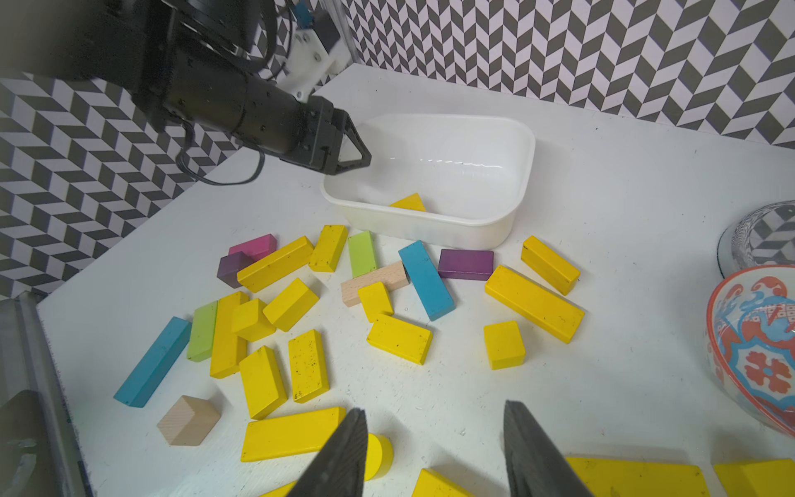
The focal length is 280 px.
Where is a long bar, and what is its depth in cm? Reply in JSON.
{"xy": [534, 303], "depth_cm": 26.9}
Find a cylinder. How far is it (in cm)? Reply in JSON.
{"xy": [381, 456], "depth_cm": 21.6}
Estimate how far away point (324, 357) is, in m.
0.289
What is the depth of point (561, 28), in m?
0.393
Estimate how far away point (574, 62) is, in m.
0.408
